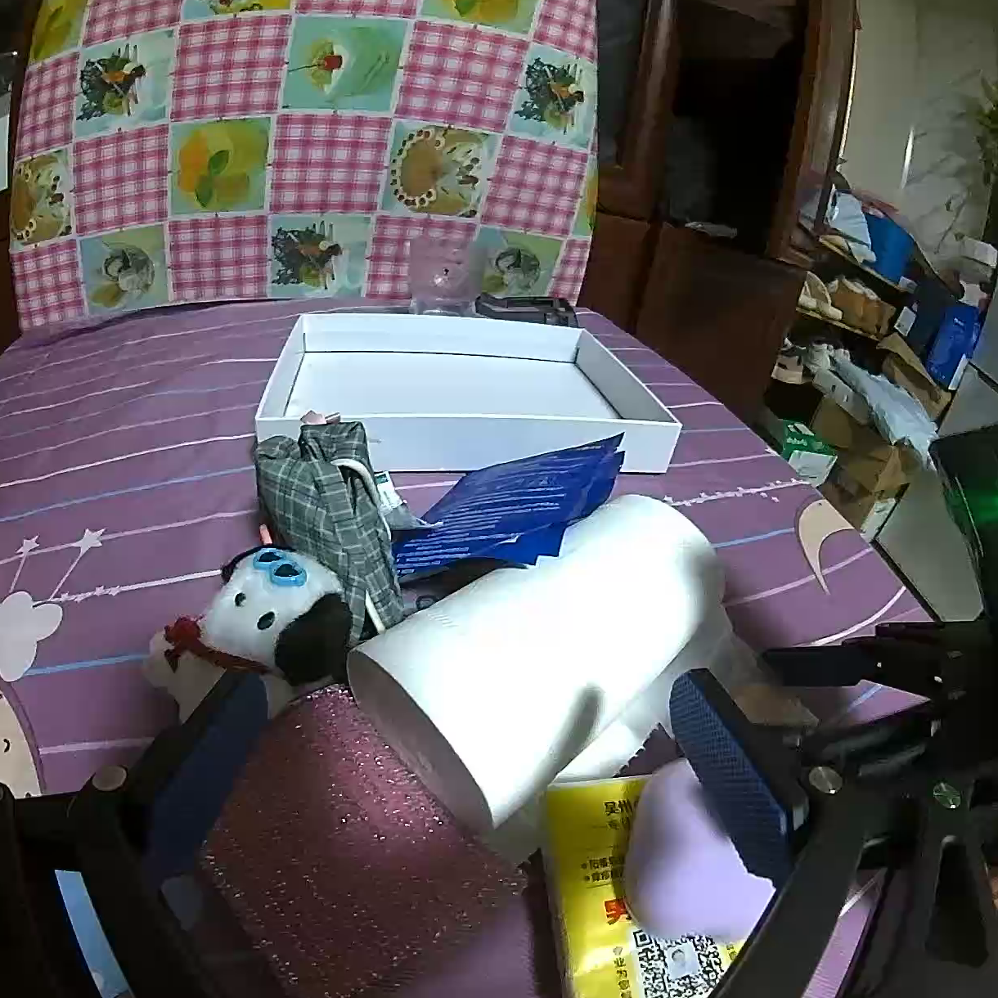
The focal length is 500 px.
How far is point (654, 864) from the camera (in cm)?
11.2
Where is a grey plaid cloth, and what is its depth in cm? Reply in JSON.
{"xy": [334, 512], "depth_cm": 18.7}
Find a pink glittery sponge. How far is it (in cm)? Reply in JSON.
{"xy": [342, 847], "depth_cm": 12.6}
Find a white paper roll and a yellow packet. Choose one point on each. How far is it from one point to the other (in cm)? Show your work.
White paper roll: pixel (538, 643), depth ≈ 14.4 cm
Yellow packet: pixel (628, 946), depth ≈ 10.2 cm
Difference in the image plane ≈ 9.2 cm
Depth difference = 14.4 − 10.2 = 4.2 cm
Total distance = √(difference in the image plane² + depth difference²) = √(9.2² + 4.2²) = 10.1 cm
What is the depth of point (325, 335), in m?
0.41
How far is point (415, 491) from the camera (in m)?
0.28
